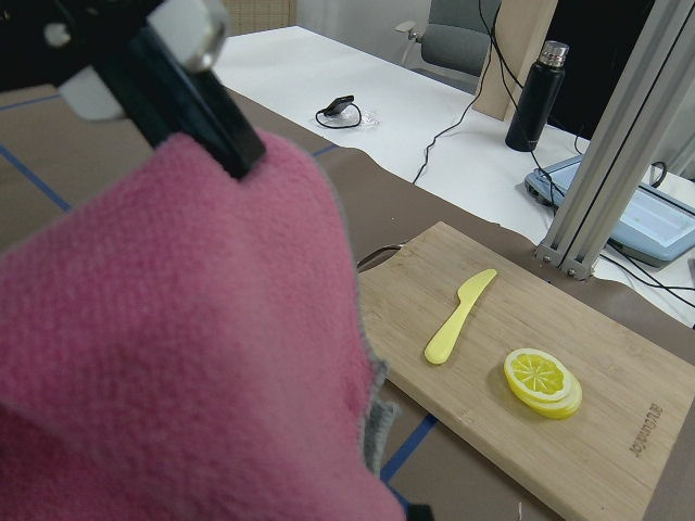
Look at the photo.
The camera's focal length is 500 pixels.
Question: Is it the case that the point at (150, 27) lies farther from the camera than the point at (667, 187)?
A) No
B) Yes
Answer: A

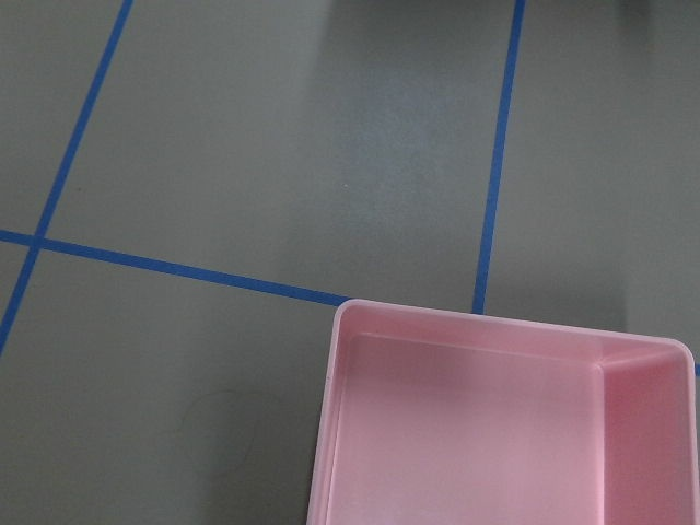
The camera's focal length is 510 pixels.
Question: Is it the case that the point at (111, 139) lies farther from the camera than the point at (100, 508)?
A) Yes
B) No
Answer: A

